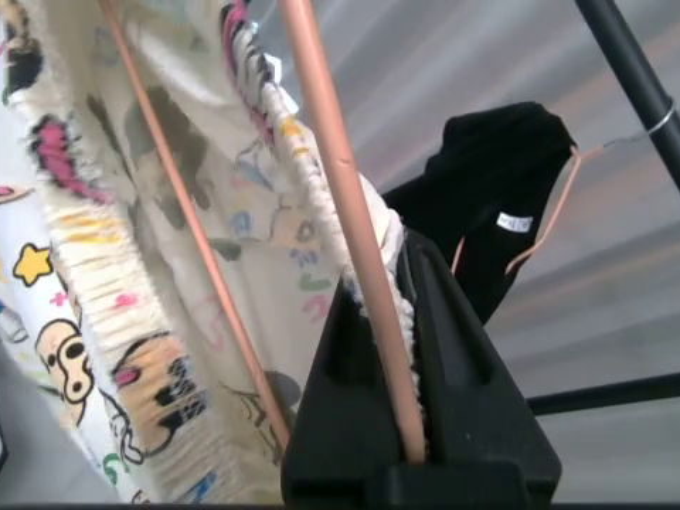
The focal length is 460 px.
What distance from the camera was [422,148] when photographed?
1319 mm

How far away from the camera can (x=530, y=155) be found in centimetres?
47.9

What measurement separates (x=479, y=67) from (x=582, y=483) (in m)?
1.13

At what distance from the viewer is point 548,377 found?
124.7cm

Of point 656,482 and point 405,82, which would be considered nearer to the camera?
point 656,482

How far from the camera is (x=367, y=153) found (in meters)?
1.49

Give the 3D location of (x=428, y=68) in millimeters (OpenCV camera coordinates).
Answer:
(245, -514, 1249)

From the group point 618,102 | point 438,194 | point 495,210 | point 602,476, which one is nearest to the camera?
point 495,210

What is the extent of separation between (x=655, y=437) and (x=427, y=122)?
0.97 m

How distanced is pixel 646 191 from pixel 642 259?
6.03 inches

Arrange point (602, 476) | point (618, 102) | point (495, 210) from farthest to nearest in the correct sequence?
1. point (602, 476)
2. point (618, 102)
3. point (495, 210)

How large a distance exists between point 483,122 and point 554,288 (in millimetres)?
734

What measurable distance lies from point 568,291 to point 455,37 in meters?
0.71

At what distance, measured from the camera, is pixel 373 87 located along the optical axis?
1.41 metres

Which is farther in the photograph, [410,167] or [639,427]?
[410,167]

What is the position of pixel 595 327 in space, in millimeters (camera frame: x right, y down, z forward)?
(631, 179, 1104)

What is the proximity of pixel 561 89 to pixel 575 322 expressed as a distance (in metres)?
0.57

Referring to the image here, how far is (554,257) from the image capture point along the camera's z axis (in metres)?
1.15

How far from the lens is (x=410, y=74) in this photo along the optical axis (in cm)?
129.6

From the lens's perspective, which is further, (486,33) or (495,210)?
(486,33)

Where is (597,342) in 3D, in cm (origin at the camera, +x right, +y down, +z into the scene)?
(63.9, 21.6, 111.0)

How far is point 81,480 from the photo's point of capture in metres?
0.95

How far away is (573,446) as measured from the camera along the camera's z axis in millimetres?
1197
